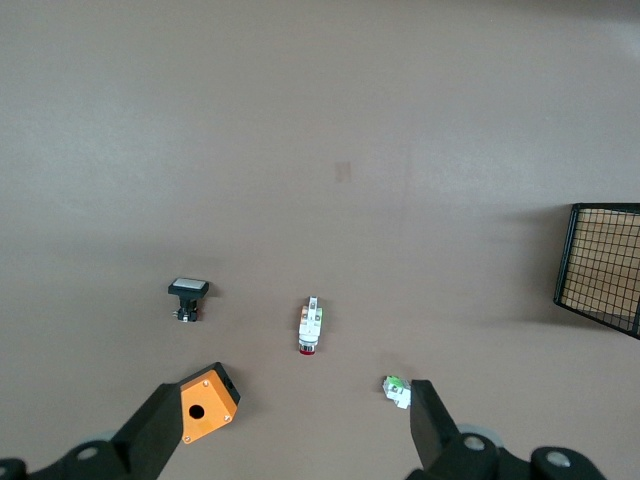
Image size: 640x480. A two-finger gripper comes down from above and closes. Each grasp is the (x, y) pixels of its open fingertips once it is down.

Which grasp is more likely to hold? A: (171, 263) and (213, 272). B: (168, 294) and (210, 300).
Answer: B

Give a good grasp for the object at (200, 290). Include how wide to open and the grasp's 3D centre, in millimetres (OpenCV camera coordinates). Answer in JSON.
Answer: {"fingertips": [[162, 287], [217, 295]], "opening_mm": 84, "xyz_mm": [-199, 71, 579]}

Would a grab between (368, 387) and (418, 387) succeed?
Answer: Yes

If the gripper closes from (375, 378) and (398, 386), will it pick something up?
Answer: No

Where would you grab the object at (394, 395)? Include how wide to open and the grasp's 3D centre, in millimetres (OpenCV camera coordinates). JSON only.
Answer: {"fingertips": [[378, 393], [410, 380]], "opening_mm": 53, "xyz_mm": [111, 221, 599]}

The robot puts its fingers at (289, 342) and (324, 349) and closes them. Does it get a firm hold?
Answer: Yes

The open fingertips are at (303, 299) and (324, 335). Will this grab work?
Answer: Yes

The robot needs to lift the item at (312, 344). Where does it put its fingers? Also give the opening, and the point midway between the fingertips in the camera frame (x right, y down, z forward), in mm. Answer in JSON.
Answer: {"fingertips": [[294, 320], [326, 325]], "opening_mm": 49, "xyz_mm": [-19, 119, 586]}

